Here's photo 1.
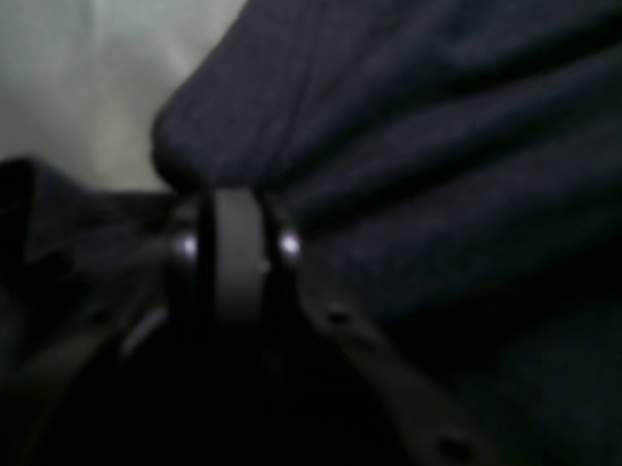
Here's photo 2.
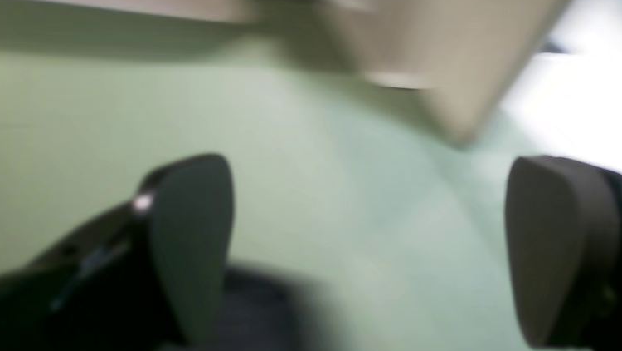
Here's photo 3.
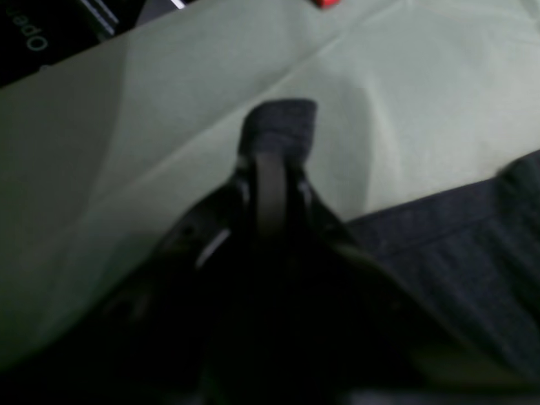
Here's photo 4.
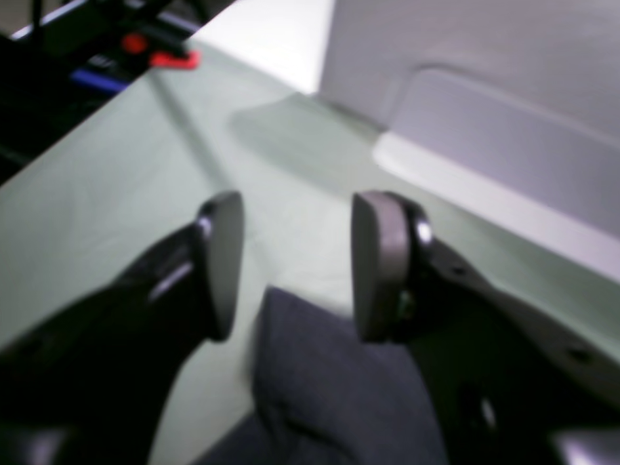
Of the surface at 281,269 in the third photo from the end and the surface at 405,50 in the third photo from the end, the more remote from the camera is the surface at 405,50 in the third photo from the end.
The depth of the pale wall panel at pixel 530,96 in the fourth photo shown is 35.3 centimeters.
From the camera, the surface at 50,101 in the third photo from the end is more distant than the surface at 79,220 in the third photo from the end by 5.6 centimeters.
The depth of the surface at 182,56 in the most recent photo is 43.9 centimeters.
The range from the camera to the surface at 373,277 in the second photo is 28.1 centimeters.
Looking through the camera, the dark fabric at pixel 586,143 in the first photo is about 18.3 centimeters away.
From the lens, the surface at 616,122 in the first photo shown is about 18.9 centimeters away.
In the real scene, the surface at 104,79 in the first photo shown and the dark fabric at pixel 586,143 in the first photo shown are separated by 15.8 centimeters, point to point.
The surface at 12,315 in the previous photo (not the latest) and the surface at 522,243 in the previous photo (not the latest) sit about 33.6 centimeters from each other.
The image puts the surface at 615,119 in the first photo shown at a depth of 19.0 centimeters.
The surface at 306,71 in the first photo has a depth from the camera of 18.8 centimeters.
